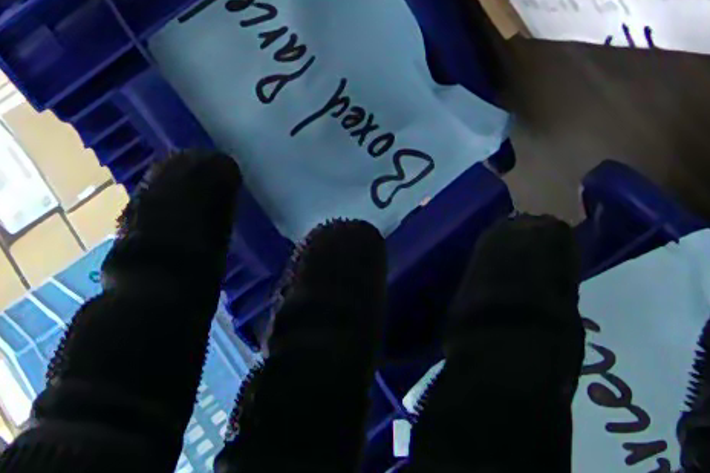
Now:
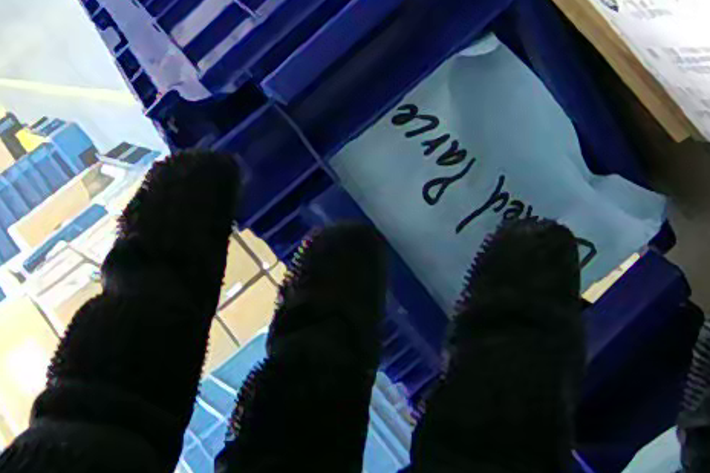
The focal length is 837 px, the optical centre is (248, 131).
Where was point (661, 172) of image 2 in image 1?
[507, 86]
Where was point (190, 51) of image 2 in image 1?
out of view
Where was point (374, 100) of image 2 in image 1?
out of view
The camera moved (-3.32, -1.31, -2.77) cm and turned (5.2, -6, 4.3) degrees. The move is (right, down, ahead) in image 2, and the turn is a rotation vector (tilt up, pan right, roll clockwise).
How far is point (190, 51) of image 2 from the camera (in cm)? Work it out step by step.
Match in image 1: out of view, so can't triangulate
Estimated depth ≈ 32.1 cm
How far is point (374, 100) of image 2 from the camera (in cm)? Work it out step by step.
Match in image 1: out of view, so can't triangulate
Estimated depth ≈ 28.7 cm
